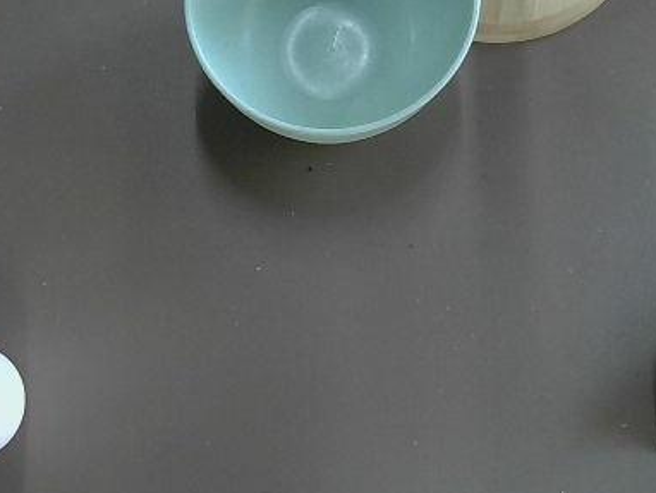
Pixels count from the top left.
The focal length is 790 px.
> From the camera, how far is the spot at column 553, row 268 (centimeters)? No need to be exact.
about 40 centimeters
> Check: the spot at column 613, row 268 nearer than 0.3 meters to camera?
nope
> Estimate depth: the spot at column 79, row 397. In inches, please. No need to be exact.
about 15 inches
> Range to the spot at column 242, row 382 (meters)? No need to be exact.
about 0.39 meters
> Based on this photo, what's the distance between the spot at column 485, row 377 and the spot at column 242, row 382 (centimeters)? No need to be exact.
about 12 centimeters
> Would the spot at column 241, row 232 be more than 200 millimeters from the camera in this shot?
yep
